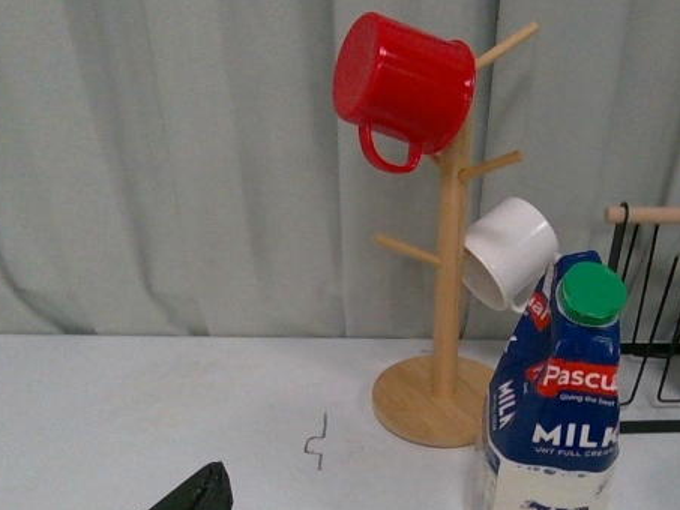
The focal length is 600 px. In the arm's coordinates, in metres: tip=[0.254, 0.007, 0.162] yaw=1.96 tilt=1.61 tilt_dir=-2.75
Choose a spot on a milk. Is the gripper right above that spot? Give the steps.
Milk: at (548, 426)
Where the gripper would land: below the image
Error right in the image ≈ 0.066 m
Error up in the image ≈ 0.173 m
Image right, in the arm's axes = (cos(yaw), sin(yaw)) = (cos(1.96), sin(1.96)) = (-0.379, 0.925)
Image up, in the arm's axes = (-sin(yaw), cos(yaw)) = (-0.925, -0.379)
Move = error right × image right + error up × image up = 0.066 × (-0.379, 0.925) + 0.173 × (-0.925, -0.379) = (-0.185, -0.005) m
New position = tip + move = (0.254, 0.007) + (-0.185, -0.005) = (0.069, 0.002) m
Distance to move = √((-0.185)² + (-0.005)²) = 0.185 m
Lined up (within 0.02 m)? 0.185 ≥ 0.02, so no
